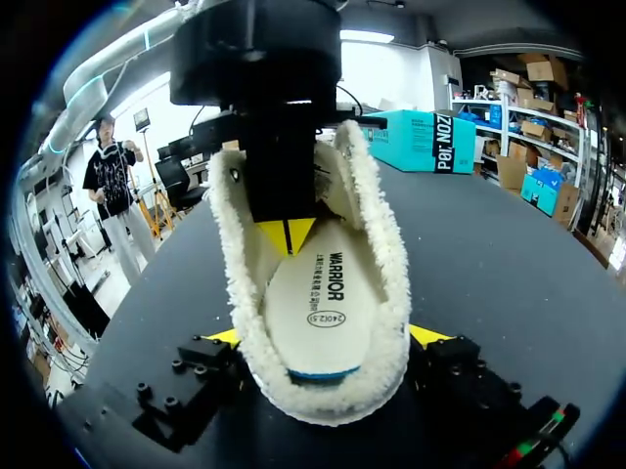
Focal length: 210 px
How far back from the lens is pixel 386,104? Give it in centimeters. Number only.
Answer: 246
Quick one: pixel 197,261 nearer the lens than pixel 471,192? True or false?
Answer: True
please estimate depth for pixel 387,407
Give it in centimeters. Number only.
Answer: 7
Work out how far pixel 314,151 is from the camera's viewpoint. Give it in centimeters. Number only.
Answer: 12
how far is it pixel 471,192 to pixel 387,407
Give it in centimeters. Number only.
Answer: 38
So how far away from us is pixel 445,277 in this picture? Give it in centimeters. Number only.
Answer: 14
Calculate the distance from pixel 314,151 to pixel 386,104. Give it in centimeters. Number only.
Answer: 332
